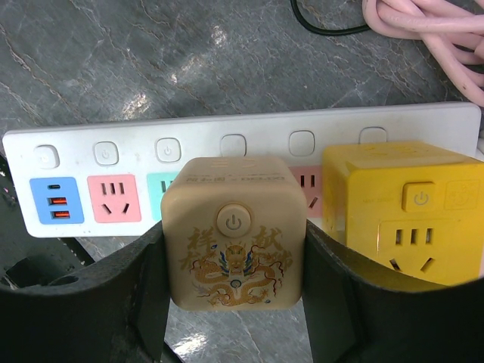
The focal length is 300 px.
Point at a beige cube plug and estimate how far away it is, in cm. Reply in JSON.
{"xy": [234, 211], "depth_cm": 11.0}
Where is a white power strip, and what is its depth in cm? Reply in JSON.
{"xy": [89, 179], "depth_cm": 19.7}
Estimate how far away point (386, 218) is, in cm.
12.6
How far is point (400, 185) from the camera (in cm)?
12.2
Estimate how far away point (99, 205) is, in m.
0.201
